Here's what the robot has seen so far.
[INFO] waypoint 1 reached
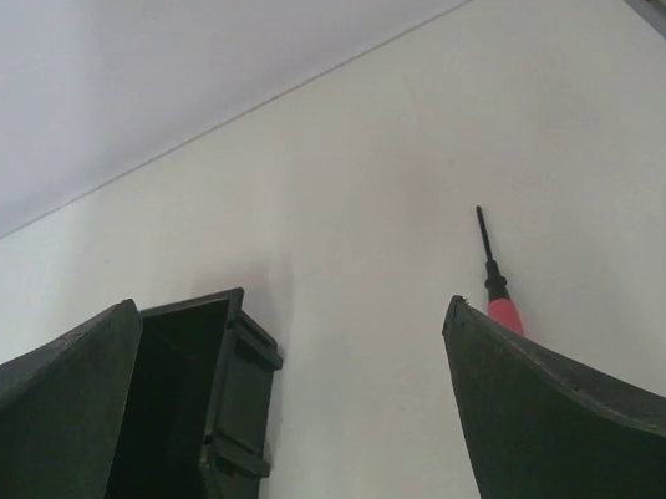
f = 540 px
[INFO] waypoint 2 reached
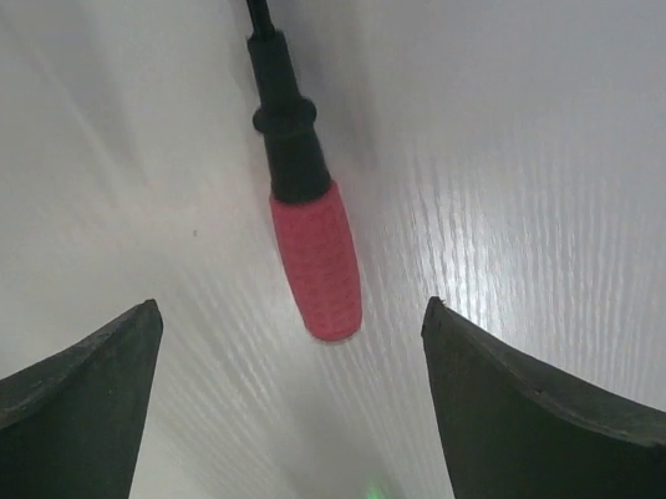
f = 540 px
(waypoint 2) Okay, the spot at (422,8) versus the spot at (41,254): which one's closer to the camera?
the spot at (422,8)
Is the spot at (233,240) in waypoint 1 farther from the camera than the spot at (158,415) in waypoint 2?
yes
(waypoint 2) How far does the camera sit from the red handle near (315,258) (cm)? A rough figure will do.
approximately 16 centimetres
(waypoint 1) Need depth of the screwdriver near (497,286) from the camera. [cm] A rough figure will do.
approximately 39 centimetres
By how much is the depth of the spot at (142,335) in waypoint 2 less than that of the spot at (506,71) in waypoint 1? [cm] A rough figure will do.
40 centimetres
